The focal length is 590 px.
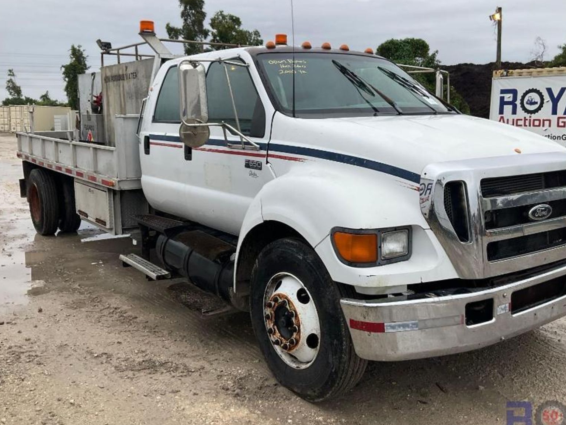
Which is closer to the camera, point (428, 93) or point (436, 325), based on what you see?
point (436, 325)

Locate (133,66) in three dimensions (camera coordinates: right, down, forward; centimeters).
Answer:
(-162, -159, 644)

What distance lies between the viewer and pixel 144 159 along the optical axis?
5.67m

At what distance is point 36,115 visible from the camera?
123 feet

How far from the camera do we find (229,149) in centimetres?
441

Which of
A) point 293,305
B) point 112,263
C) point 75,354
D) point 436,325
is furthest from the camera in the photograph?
point 112,263

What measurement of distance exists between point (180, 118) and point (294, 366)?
7.95 feet

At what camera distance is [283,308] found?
3644 mm

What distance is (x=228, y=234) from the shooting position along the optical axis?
4885 millimetres

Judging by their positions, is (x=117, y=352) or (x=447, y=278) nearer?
(x=447, y=278)

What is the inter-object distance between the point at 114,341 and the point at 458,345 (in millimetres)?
2851

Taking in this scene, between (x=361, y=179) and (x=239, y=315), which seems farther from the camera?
(x=239, y=315)

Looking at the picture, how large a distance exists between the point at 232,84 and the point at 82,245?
14.8 ft

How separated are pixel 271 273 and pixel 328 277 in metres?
0.53

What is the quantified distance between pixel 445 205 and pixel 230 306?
2.25m

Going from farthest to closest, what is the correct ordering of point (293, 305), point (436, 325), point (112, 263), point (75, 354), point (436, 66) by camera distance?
1. point (436, 66)
2. point (112, 263)
3. point (75, 354)
4. point (293, 305)
5. point (436, 325)

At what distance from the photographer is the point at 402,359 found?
3046 millimetres

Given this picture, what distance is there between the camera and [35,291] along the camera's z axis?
6.09m

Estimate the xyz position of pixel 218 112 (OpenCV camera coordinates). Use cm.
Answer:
(-51, -78, 463)

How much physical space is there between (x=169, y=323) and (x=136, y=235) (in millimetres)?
1200

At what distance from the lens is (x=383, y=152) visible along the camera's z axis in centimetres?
333

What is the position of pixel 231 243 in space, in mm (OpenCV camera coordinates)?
(-410, 248, 4729)

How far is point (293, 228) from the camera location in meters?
3.47
